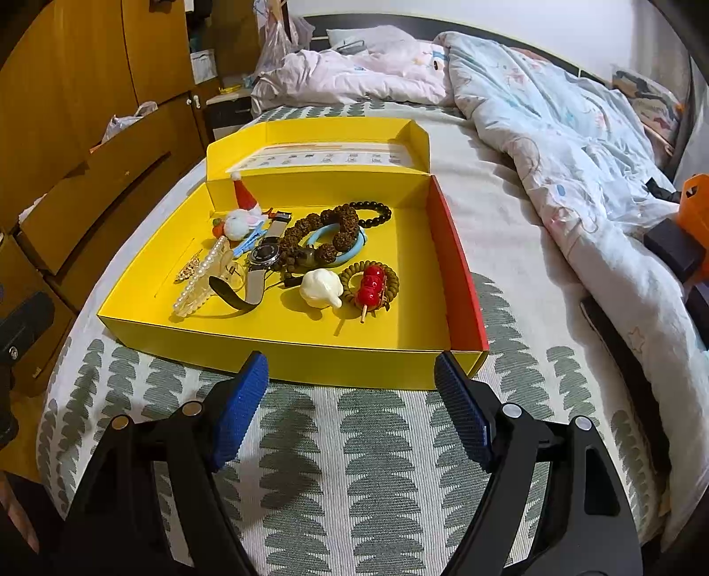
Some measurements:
### From the camera, how far is the point at (224, 424) (millimetres)? Tell me briefly.
I'd estimate 67 mm.

### More than 300 mm between the camera and the point at (454, 449)? Reply YES or NO.
NO

### How far from the camera would you say the point at (536, 103) is (millimetres)? Tell me briefly.
I'd say 691 mm.

